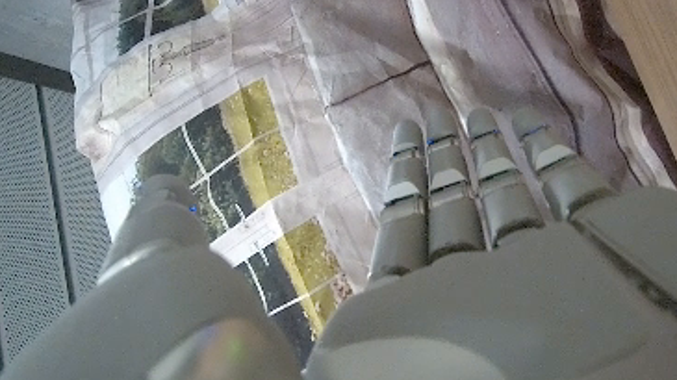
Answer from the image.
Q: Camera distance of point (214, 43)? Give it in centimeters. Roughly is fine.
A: About 63 cm
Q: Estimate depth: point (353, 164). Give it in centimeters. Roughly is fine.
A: About 51 cm
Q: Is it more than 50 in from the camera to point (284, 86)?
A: No
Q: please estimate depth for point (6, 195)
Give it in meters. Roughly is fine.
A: About 1.38 m
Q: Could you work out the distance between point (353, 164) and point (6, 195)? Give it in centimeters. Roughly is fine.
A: About 128 cm
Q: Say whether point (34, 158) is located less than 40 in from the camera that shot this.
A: No
